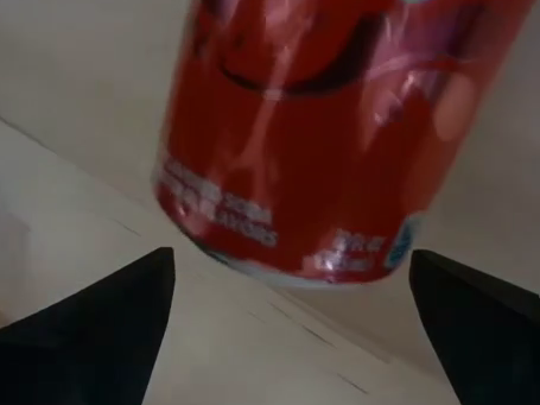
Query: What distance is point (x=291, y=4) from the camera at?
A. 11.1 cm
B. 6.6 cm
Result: B.
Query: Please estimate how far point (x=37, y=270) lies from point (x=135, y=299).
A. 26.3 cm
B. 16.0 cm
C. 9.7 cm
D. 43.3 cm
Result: B.
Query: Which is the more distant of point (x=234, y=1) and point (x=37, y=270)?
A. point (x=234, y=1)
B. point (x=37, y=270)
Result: B.
